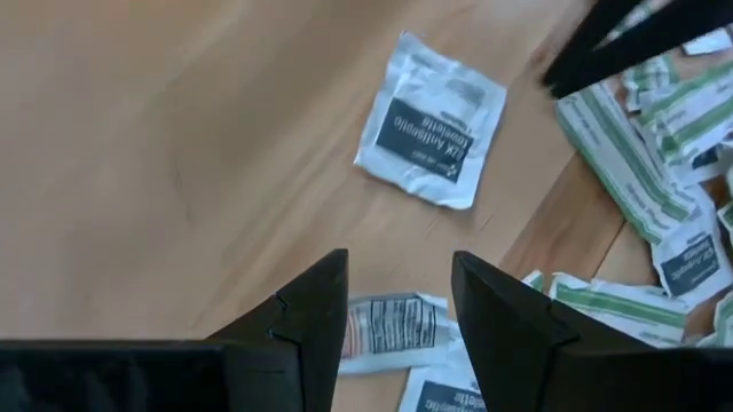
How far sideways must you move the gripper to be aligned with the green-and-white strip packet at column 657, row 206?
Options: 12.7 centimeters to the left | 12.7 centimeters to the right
12.7 centimeters to the right

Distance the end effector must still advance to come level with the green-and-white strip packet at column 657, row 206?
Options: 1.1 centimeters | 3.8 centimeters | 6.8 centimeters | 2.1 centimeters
6.8 centimeters

